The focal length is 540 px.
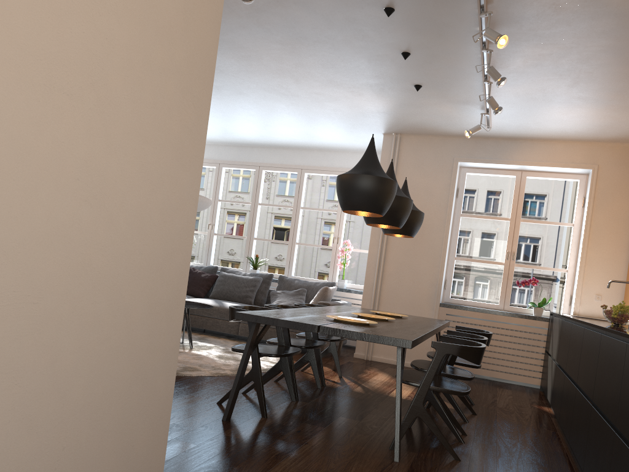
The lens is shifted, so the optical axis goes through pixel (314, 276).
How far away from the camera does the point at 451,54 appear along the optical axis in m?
4.20

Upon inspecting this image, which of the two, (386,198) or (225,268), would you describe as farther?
(225,268)

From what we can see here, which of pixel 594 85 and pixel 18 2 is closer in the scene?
pixel 18 2

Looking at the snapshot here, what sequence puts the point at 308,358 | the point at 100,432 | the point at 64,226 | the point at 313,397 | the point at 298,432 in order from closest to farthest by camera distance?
the point at 64,226 < the point at 100,432 < the point at 298,432 < the point at 313,397 < the point at 308,358

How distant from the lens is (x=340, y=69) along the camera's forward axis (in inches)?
189

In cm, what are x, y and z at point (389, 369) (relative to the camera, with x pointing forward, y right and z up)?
(613, 84, -105)

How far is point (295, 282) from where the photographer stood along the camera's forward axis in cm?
737

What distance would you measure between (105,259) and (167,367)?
0.45m

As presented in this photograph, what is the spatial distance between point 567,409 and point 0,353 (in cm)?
377

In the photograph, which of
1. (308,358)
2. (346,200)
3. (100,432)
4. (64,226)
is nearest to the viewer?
(64,226)

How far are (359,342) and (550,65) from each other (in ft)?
12.3

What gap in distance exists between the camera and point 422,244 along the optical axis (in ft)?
21.4

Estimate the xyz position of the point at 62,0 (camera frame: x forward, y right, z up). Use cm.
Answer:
(112, -52, 57)

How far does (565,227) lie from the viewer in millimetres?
52302

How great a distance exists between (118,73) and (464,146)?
5660 millimetres

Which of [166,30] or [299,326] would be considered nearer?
[166,30]

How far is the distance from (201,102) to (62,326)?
797 millimetres

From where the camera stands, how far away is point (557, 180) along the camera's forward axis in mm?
53061

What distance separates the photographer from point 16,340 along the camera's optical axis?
1115 millimetres

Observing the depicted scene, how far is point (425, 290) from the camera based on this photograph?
6480mm

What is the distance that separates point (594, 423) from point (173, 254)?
2445 millimetres

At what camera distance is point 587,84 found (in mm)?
4436

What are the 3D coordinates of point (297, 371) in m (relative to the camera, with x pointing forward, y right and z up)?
(5.30, -0.16, -0.92)
